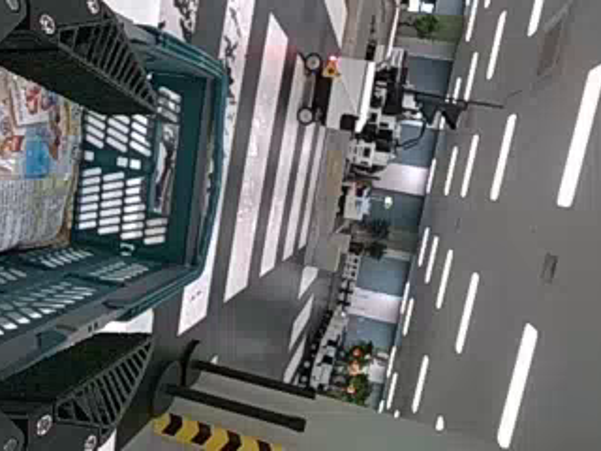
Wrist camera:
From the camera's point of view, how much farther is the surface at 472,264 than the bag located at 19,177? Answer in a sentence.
Taking the bag located at 19,177 as the reference, the surface at 472,264 is farther away by 6.20m.

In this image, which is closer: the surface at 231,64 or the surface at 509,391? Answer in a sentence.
In the depth comparison of the surface at 231,64 and the surface at 509,391, the closer one is the surface at 231,64.

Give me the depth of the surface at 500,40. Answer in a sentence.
From the viewpoint of this photo, the surface at 500,40 is 7.47m away.

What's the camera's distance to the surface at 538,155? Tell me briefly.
The depth of the surface at 538,155 is 4.58m.

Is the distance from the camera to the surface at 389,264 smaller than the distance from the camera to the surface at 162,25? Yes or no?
No.

